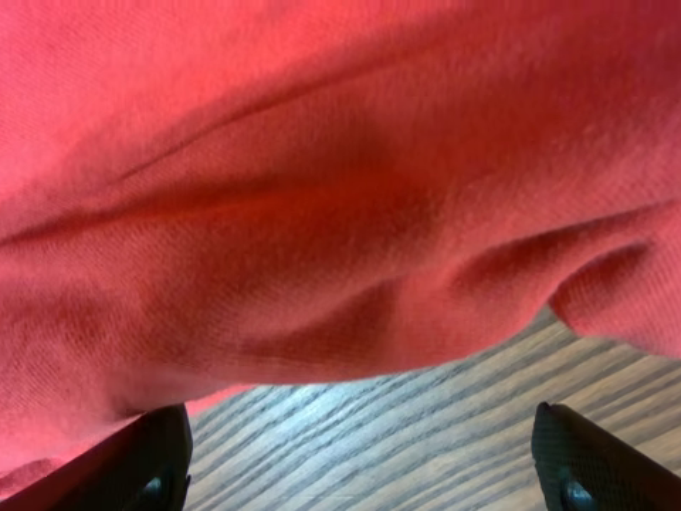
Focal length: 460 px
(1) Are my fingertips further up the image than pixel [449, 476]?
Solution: yes
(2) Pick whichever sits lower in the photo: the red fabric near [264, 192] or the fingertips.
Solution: the fingertips
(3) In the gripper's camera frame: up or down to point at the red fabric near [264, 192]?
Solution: up
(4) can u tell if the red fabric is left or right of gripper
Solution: left
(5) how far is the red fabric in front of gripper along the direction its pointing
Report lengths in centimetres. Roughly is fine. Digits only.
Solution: 2
